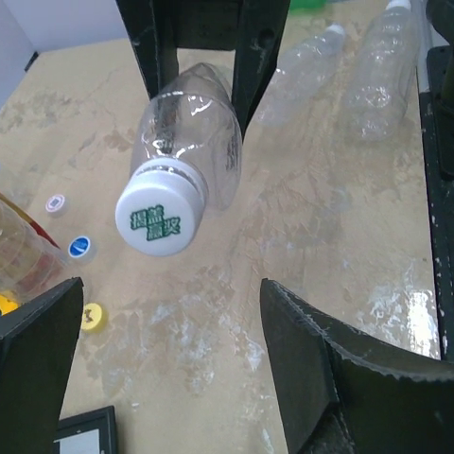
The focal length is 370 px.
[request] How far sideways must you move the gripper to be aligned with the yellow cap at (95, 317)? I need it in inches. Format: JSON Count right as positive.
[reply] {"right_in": -3.5}
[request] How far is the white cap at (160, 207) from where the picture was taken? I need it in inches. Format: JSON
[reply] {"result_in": 4.8}
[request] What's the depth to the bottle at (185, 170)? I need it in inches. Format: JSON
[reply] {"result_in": 5.3}
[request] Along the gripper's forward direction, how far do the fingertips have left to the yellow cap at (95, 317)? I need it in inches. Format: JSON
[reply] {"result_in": 4.1}
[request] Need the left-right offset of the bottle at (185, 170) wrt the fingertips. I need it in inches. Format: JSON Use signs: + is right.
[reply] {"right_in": 0.3}
